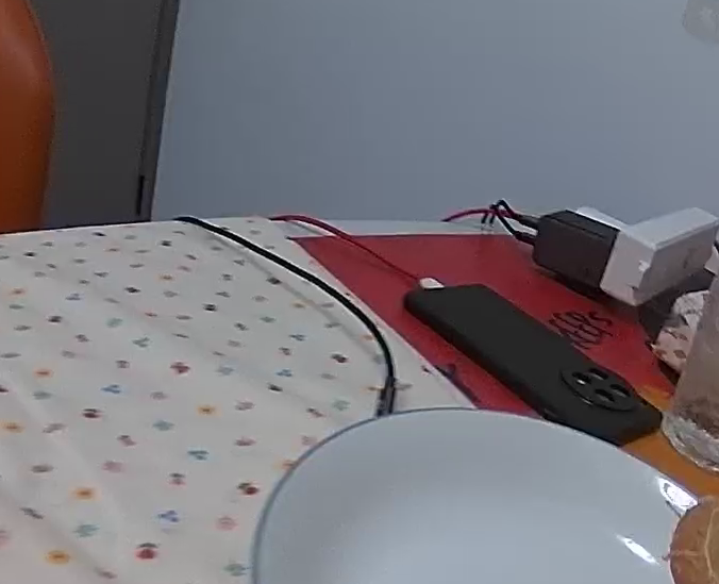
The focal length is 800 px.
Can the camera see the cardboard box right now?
no
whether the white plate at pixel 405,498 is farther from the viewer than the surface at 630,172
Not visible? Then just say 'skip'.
no
